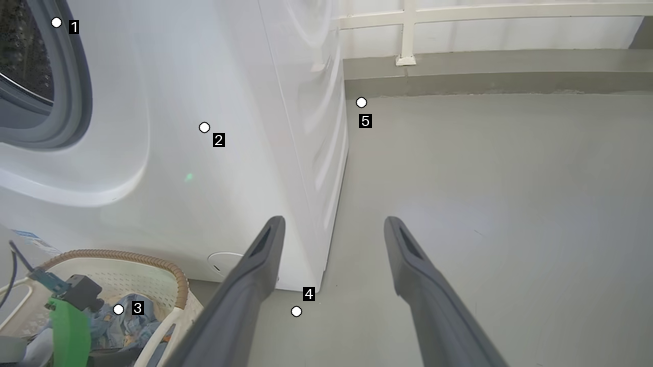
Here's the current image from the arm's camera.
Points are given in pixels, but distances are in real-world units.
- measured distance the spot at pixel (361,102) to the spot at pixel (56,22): 814 mm
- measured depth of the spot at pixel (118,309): 380 mm
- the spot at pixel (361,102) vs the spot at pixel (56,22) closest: the spot at pixel (56,22)
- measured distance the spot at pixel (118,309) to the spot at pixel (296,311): 276 mm
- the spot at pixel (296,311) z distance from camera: 392 mm
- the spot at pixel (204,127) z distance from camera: 189 mm
